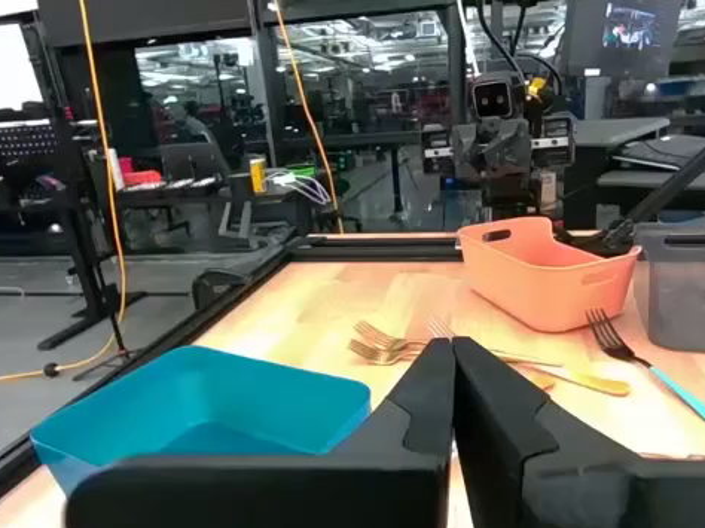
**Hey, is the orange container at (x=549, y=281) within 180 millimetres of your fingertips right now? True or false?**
False

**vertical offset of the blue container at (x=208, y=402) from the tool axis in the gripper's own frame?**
182 millimetres down

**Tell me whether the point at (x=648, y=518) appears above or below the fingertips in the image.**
Below

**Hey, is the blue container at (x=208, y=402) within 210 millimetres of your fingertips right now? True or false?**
False

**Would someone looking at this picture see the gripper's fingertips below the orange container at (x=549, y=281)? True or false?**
True

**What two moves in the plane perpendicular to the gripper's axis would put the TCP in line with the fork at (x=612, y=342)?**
200 millimetres to the right and 178 millimetres down

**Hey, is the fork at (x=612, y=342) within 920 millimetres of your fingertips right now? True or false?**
True

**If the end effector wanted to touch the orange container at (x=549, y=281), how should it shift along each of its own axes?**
138 millimetres to the right, 121 millimetres down and 362 millimetres forward

